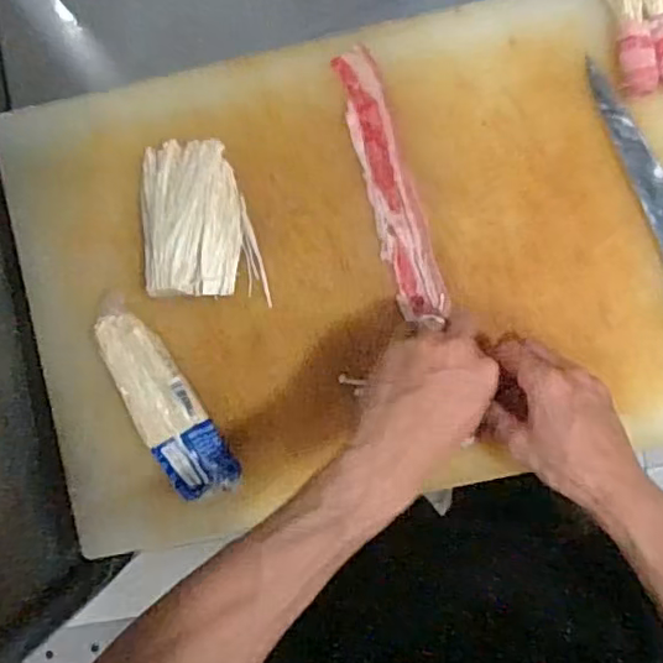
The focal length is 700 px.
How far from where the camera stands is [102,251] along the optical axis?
59.9 centimetres

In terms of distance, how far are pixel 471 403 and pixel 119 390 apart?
0.29 meters

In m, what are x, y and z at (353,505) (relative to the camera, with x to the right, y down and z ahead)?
(0.013, 0.104, 0.418)

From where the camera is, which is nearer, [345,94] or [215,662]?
[215,662]

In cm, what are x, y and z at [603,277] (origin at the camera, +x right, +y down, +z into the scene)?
(22.6, -4.5, 58.2)

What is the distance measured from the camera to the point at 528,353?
0.53 m

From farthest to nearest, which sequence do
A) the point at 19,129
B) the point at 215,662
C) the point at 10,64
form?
the point at 10,64 → the point at 19,129 → the point at 215,662

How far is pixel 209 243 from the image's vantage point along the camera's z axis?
58.0cm

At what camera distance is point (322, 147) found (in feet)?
1.95

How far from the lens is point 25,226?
59.5 centimetres

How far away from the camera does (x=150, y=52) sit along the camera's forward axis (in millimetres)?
702

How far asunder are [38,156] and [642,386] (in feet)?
1.76

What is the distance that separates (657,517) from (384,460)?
18.1 cm

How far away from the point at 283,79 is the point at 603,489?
16.02 inches

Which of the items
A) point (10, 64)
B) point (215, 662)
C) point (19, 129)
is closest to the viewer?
point (215, 662)

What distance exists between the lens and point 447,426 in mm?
440

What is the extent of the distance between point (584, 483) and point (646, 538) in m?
0.05

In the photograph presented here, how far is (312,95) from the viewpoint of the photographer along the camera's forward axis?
1.935 feet

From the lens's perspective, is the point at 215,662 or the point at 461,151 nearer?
the point at 215,662

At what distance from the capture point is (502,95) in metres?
0.58

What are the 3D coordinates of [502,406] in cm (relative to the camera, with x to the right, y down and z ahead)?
(13.0, 5.7, 53.1)

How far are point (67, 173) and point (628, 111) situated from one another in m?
0.47

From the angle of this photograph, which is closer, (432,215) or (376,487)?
(376,487)
